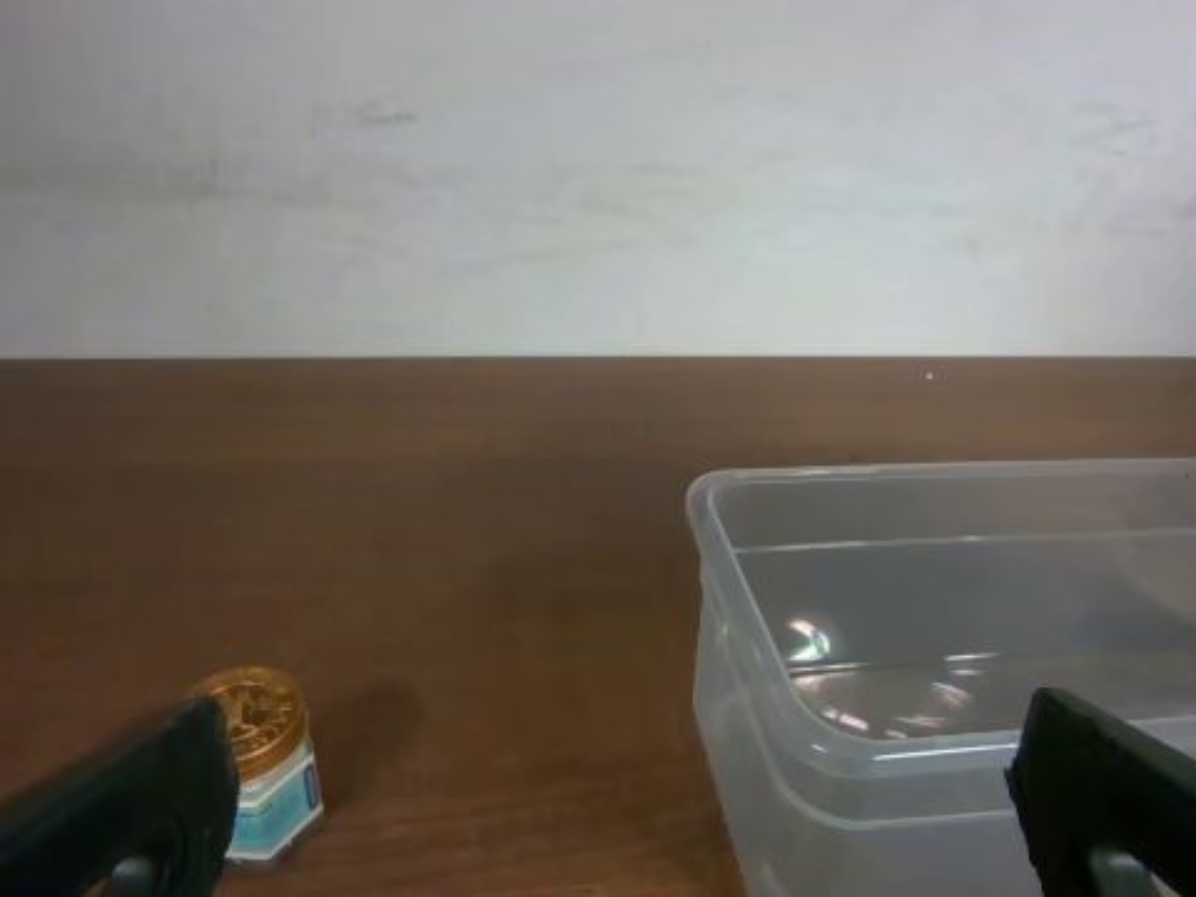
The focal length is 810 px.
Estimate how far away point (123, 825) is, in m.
0.075
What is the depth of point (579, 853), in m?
0.269
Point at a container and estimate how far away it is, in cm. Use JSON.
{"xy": [925, 589], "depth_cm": 33.2}
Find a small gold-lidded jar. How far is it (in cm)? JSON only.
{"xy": [257, 696], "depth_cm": 24.9}
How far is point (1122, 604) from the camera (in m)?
0.356
